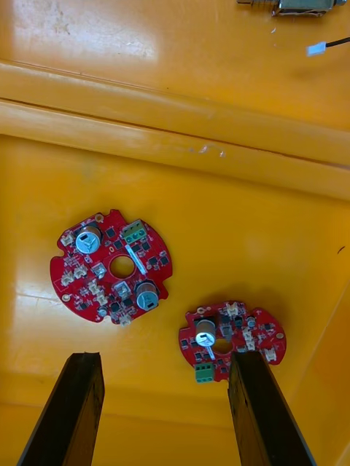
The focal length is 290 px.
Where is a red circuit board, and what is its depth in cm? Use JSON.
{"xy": [87, 293], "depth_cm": 22.4}
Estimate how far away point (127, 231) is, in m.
0.21
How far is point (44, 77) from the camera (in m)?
0.12
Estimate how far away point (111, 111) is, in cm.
13.1
